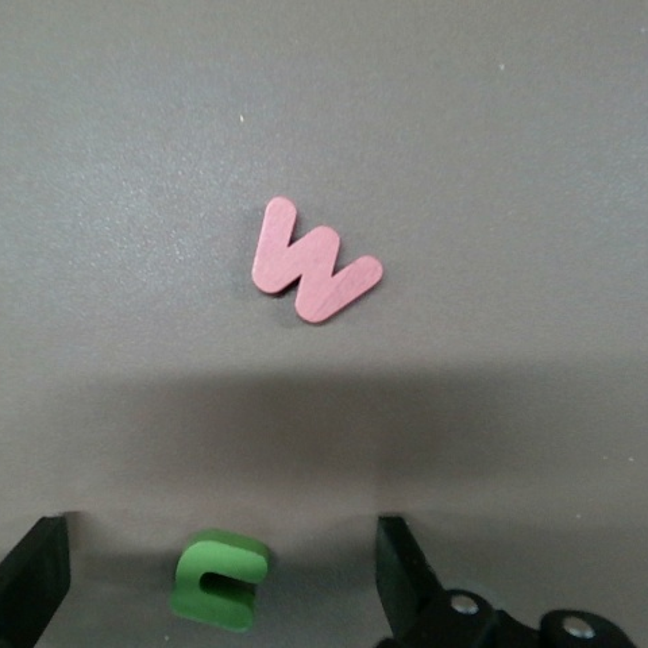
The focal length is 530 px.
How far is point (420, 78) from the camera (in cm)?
14.3
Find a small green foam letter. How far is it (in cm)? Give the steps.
Position in the image: (220, 566)
Opposite edges: (207, 622), (232, 534)
Apparent size = √((232 − 207)² + (622 − 534)²) = 91 px
Actual size ≈ 2.4 cm
Depth = focal length × actual size / apparent size = 530 × 2.4 / 91 = 14.0 cm
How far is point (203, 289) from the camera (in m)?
0.15
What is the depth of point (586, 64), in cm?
14.2
